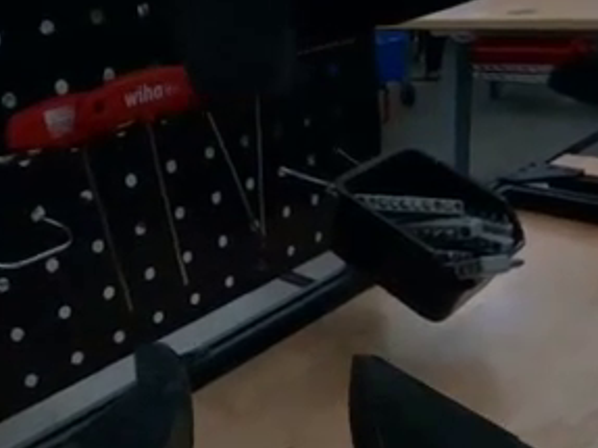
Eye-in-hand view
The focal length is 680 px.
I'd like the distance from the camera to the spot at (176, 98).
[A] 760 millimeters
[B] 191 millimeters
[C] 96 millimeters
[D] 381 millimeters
[D] 381 millimeters
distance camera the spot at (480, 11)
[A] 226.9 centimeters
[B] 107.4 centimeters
[A] 226.9 centimeters
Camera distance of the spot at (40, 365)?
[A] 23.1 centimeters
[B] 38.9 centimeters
[B] 38.9 centimeters
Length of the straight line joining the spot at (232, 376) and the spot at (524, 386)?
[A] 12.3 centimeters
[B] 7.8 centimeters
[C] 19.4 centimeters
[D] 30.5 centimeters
[C] 19.4 centimeters
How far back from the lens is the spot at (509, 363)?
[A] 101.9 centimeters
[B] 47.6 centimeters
[B] 47.6 centimeters
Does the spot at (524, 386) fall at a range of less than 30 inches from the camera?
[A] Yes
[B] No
[A] Yes
